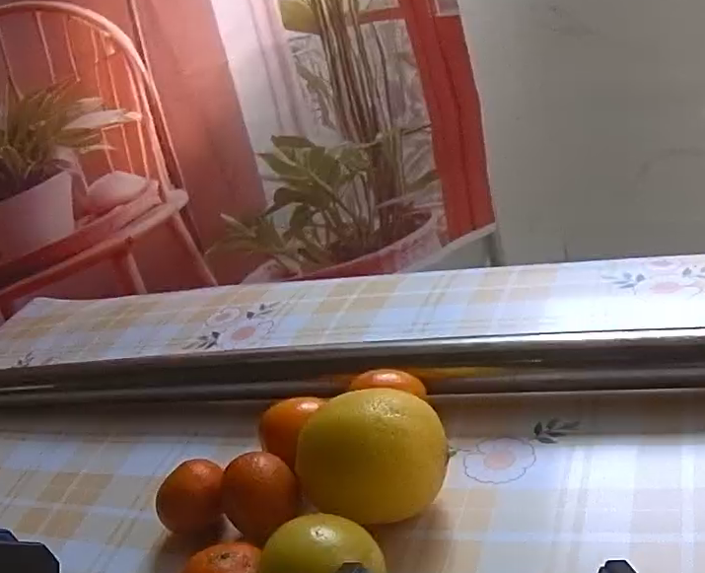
am i right that the surface at (x=83, y=394) is further from camera than the surface at (x=602, y=250)
(yes/no)
No
Of the two, the surface at (x=97, y=37) and the surface at (x=509, y=275), which one is farther back?
The surface at (x=97, y=37)
Who's farther from the camera here, the surface at (x=458, y=395) or the surface at (x=158, y=278)?
The surface at (x=158, y=278)
